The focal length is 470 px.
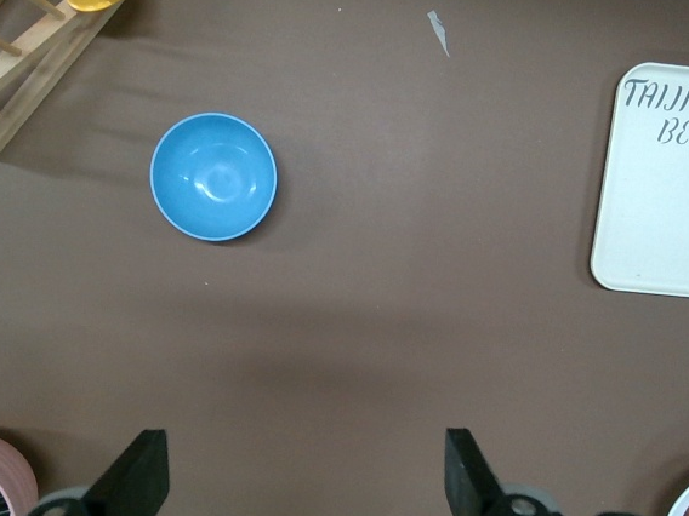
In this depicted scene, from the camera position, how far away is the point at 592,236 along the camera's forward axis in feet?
1.856

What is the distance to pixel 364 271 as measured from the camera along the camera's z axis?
22.15 inches

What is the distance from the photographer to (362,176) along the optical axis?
552 millimetres

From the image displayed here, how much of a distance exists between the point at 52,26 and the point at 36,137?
13.0 centimetres

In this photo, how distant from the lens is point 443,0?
0.535 meters

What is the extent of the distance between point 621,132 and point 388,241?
302mm

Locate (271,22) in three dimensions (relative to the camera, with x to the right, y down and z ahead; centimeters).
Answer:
(-8.4, -26.9, 53.2)

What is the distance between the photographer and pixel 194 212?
0.526 metres

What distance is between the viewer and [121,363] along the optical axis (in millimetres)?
566

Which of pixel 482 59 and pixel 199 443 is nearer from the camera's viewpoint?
pixel 482 59

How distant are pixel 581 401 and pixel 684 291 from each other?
0.183 meters

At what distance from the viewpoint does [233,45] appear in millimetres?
534

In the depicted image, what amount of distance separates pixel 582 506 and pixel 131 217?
2.197 feet

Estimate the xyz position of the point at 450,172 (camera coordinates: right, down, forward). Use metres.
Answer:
(0.124, -0.100, 0.554)

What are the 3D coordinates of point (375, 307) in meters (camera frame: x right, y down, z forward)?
(0.037, 0.059, 0.567)

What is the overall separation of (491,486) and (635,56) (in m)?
0.601

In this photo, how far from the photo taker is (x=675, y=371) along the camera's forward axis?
1.920 feet

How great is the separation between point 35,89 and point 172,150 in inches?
7.00

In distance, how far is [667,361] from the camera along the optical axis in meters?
0.584
